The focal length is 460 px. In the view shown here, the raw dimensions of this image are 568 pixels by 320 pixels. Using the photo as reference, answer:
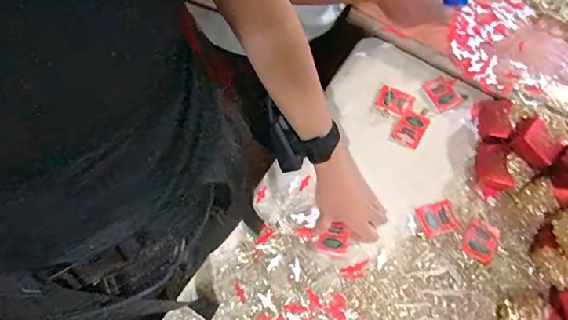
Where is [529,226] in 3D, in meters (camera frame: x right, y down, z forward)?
(0.357, 0.096, 0.665)

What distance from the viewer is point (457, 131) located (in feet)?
2.450

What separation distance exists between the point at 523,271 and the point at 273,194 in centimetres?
37.5

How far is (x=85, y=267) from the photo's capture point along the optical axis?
1.160 ft

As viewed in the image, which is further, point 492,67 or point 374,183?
point 492,67

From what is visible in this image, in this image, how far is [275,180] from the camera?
696 millimetres

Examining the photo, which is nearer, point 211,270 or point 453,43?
point 211,270

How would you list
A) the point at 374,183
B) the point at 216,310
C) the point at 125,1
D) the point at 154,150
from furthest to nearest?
the point at 374,183 > the point at 216,310 > the point at 154,150 > the point at 125,1

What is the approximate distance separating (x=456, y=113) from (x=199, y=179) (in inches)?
20.87

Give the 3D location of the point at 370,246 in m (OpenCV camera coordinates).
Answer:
(0.125, 0.125, 0.663)

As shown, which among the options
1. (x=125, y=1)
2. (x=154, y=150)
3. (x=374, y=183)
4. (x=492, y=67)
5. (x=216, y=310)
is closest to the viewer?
(x=125, y=1)

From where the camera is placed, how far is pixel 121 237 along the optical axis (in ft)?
1.172

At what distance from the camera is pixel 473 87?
77.1cm

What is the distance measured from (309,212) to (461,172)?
25.0cm

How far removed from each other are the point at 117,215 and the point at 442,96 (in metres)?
0.598

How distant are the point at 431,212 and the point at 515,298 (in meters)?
0.158

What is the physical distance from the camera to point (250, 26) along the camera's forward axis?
1.356 ft

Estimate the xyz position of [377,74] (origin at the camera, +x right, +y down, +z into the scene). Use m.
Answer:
(0.160, -0.146, 0.784)

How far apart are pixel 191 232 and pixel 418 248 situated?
382mm

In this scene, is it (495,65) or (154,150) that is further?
(495,65)

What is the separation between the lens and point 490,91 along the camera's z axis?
0.764m

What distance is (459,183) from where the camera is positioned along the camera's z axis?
710mm

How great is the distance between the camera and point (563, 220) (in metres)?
0.628
